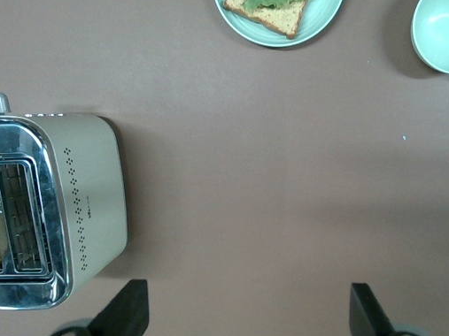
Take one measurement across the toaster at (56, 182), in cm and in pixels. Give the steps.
Actual size ≈ 25.8 cm
Edges: (56, 113), (56, 304)
Apparent size = 304 − 113 = 191 px
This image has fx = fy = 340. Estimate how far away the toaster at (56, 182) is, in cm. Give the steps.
Distance = focal length × actual size ÷ apparent size = 340 × 25.8 ÷ 191 = 45.9 cm
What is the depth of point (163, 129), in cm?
57.1
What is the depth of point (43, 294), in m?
0.447
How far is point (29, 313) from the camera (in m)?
0.649
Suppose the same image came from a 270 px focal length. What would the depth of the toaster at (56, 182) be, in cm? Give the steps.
Distance = focal length × actual size ÷ apparent size = 270 × 25.8 ÷ 191 = 36.5 cm
